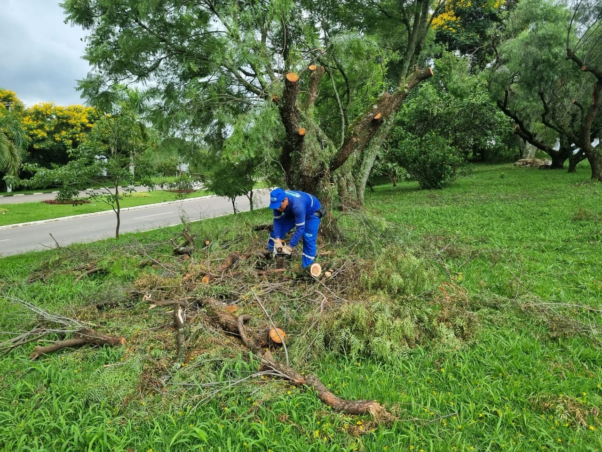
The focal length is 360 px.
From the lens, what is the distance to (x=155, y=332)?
3406 millimetres

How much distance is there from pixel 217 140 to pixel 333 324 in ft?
18.9

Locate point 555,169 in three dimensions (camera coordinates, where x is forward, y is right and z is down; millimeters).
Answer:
(16766, 11750, -2593)

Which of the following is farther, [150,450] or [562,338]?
[562,338]

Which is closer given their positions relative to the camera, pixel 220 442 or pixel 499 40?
pixel 220 442

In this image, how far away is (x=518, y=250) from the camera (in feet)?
18.5

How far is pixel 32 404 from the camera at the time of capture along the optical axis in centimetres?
258

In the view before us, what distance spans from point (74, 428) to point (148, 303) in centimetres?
180

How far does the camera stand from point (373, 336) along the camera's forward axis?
3160 mm

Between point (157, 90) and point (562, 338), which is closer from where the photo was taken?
point (562, 338)

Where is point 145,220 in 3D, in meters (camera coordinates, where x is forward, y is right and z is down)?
(13.66, -5.86, -0.22)

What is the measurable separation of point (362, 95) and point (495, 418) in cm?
854

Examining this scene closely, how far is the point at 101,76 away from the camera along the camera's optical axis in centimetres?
911

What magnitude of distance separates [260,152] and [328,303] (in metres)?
2.49

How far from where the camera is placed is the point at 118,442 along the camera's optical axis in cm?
225

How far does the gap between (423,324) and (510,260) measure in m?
2.62

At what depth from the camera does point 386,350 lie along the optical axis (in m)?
3.01

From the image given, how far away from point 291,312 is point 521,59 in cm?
1328

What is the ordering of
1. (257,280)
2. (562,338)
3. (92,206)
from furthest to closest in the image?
(92,206) > (257,280) > (562,338)

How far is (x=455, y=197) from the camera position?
11.1 m

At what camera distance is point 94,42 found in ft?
29.4

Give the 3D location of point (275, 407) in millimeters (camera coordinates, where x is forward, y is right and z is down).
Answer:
(2500, -173, 1251)

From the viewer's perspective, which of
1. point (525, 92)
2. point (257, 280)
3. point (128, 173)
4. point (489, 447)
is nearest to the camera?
point (489, 447)
